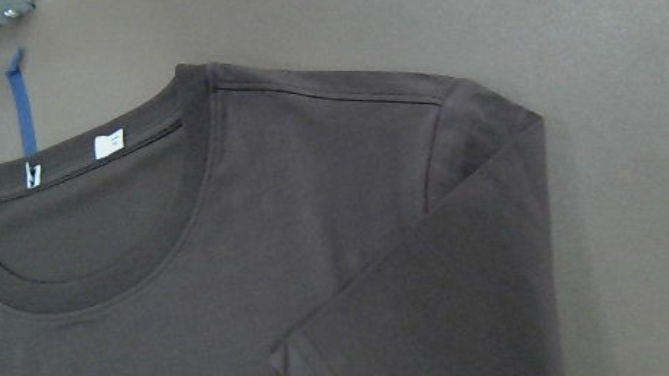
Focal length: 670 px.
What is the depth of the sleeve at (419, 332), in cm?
31.1
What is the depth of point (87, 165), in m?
0.377
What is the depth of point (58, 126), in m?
0.390
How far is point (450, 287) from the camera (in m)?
0.300
